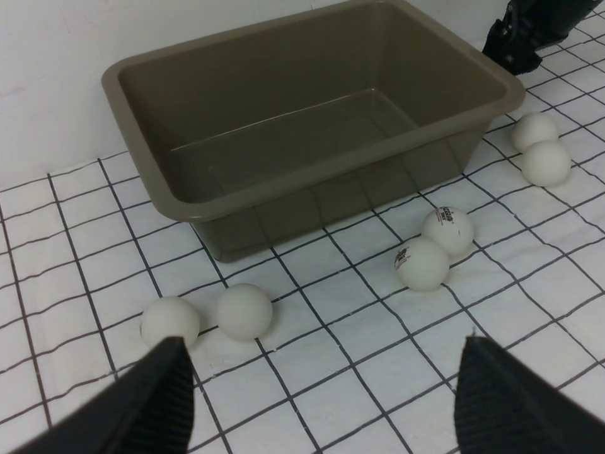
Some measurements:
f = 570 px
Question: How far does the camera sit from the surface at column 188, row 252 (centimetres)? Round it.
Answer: 47 cm

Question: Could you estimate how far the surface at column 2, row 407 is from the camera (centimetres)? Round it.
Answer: 38 cm

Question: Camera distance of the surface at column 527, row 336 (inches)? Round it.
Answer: 15 in

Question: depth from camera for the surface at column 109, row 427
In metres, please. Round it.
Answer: 0.08 m

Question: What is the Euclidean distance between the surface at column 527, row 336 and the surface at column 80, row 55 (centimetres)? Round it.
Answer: 42 cm

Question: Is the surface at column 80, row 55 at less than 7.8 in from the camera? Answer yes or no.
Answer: No

